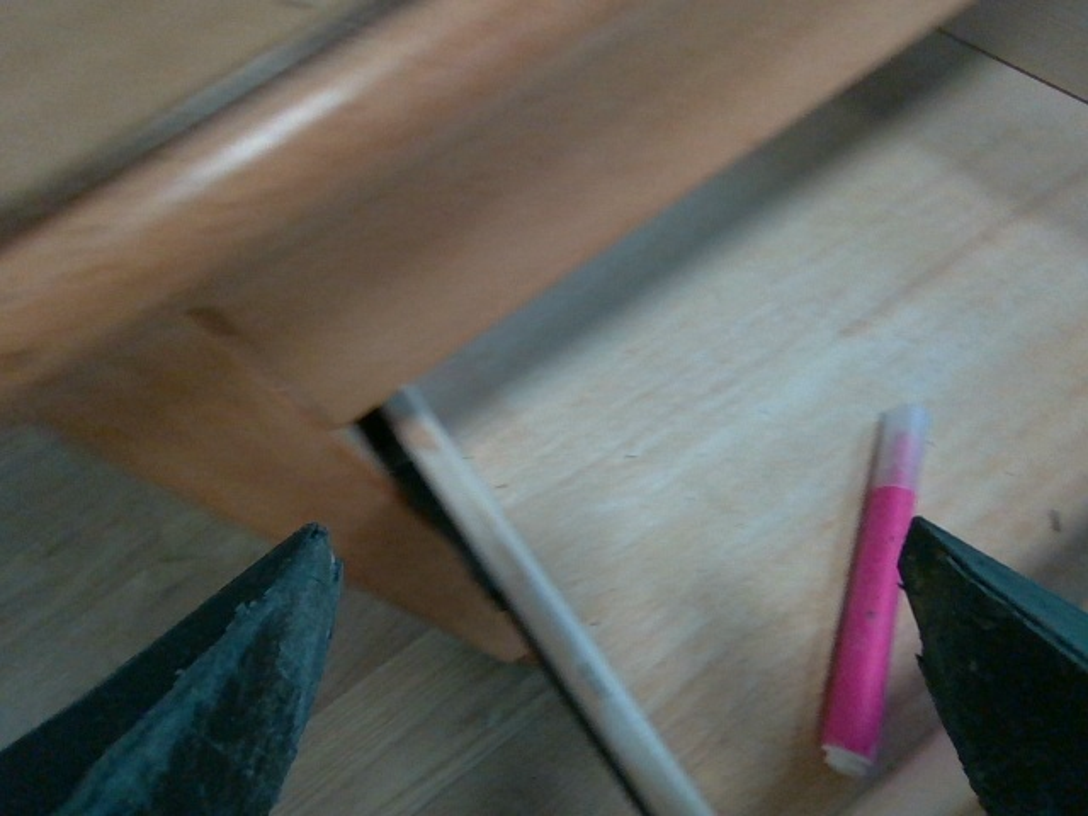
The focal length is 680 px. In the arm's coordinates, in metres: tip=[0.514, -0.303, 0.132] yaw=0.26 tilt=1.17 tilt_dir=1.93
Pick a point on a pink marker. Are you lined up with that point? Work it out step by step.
Pink marker: pixel (852, 714)
Going straight down, the gripper lands at: (677, 746)
Error right in the image ≈ 0.055 m
Error up in the image ≈ 0.005 m
Image right, in the arm's axes = (cos(yaw), sin(yaw)) = (cos(0.26), sin(0.26)) = (0.966, 0.257)
Image up, in the arm's axes = (-sin(yaw), cos(yaw)) = (-0.257, 0.966)
Move = error right × image right + error up × image up = 0.055 × (0.966, 0.257) + 0.005 × (-0.257, 0.966) = (0.052, 0.019) m
Target = tip + move = (0.514, -0.303) + (0.052, 0.019) = (0.566, -0.284) m
Length of the move = √(0.052² + 0.019²) = 0.055 m
Lined up (within 0.02 m)? 0.055 ≥ 0.02, so no
